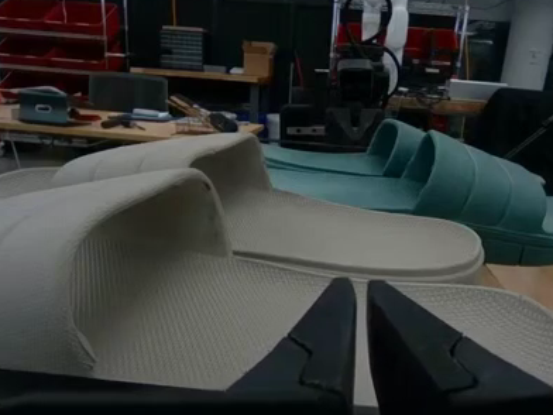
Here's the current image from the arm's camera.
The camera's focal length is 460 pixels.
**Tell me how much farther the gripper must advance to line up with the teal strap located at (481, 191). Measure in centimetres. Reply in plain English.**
16.9 centimetres or so.

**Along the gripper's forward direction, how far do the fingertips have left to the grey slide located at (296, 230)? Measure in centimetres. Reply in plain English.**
12.8 centimetres more.

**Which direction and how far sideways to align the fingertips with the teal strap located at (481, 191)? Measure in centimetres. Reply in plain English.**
Looks like 8.8 centimetres right.

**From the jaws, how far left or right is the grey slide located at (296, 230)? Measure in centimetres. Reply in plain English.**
2.1 centimetres left, approximately.

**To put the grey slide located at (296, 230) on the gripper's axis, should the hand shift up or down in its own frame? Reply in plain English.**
Move down.

